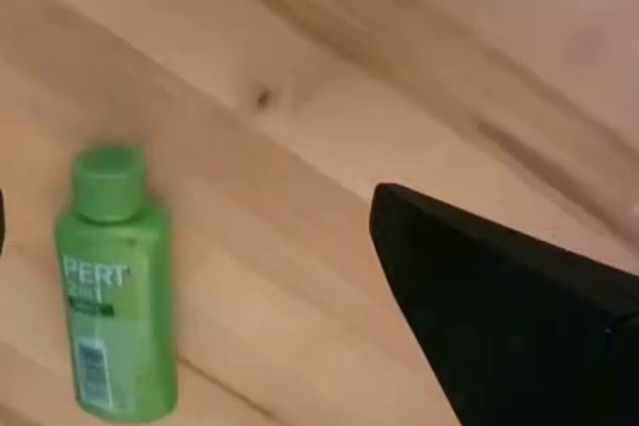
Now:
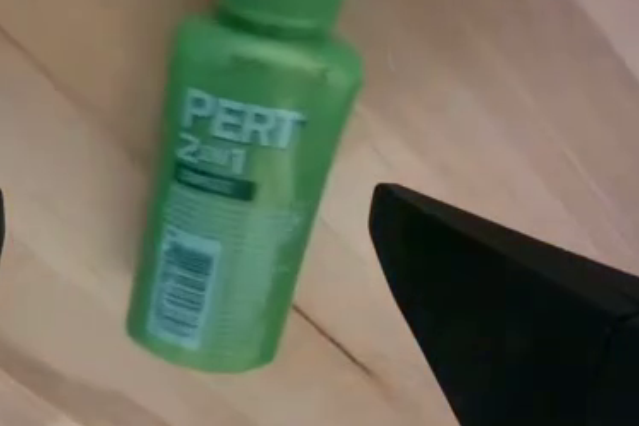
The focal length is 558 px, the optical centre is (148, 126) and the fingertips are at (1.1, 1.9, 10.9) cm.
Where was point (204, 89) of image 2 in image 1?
[71, 256]
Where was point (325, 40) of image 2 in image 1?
[137, 217]
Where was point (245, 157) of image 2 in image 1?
[101, 292]
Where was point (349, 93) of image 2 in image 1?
[161, 241]
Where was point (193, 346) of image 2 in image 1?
[109, 407]
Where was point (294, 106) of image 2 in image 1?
[120, 262]
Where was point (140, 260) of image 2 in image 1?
[71, 354]
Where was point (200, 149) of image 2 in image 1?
[78, 289]
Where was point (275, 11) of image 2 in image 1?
[98, 213]
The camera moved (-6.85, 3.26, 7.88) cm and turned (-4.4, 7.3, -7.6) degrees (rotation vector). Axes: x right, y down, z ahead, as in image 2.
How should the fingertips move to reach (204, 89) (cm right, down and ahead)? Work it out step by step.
Match in image 1: (71, 256)
Lens distortion: small
With the camera's turn undone = (71, 256) rotated by (4.4, -7.3, 7.6) degrees = (-15, 198)
Shift in x = -15 − 204 = -219 px
Pixels from centre = -15 − 148 = -163 px
Depth = (focal length × move right − pixels from centre × move ahead) ÷ shift = (558 × (-6.85) − (-163) × 7.88) ÷ (-219) = (-3822.3 − (-1284.44)) ÷ (-219) = -2537.86 ÷ (-219) = 11.6 cm
Right of the camera = (x − centre x) × depth ÷ focal length = (204 − 148) × 11.6 ÷ 558 = 1.2 cm
Down from the camera = (y − centre y) × depth ÷ focal length = (89 − 126) × 11.6 ÷ 558 = -0.8 cm
Offset = (right, down, depth) − fingertips = (1.2, -0.8, 11.6) − (1.1, 1.9, 10.9) = (0.1, -2.7, 0.7) cm
Between the fingers? no
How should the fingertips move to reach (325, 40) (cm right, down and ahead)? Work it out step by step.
Match in image 1: (137, 217)
Lens distortion: small
With the camera's turn undone = (137, 217) rotated by (4.4, -7.3, 7.6) degrees = (57, 167)
Shift in x = 57 − 325 = -268 px
Pixels from centre = 57 − 148 = -91 px
Depth = (focal length × move right − pixels from centre × move ahead) ÷ shift = (558 × (-6.85) − (-91) × 7.88) ÷ (-268) = (-3822.3 − (-717.08)) ÷ (-268) = -3105.22 ÷ (-268) = 11.6 cm
Right of the camera = (x − centre x) × depth ÷ focal length = (325 − 148) × 11.6 ÷ 558 = 3.7 cm
Down from the camera = (y − centre y) × depth ÷ focal length = (40 − 126) × 11.6 ÷ 558 = -1.8 cm
Offset = (right, down, depth) − fingertips = (3.7, -1.8, 11.6) − (1.1, 1.9, 10.9) = (2.6, -3.7, 0.7) cm
Between the fingers? no
